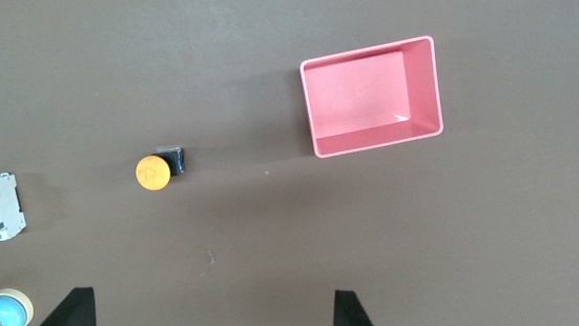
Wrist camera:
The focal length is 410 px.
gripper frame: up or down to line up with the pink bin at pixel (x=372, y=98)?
up

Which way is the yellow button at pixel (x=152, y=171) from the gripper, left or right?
left

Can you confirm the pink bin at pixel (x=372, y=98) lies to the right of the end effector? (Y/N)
Y

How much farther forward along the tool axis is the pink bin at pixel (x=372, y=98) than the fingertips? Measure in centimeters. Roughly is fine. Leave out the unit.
36

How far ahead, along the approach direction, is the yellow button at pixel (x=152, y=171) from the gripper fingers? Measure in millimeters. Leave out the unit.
284

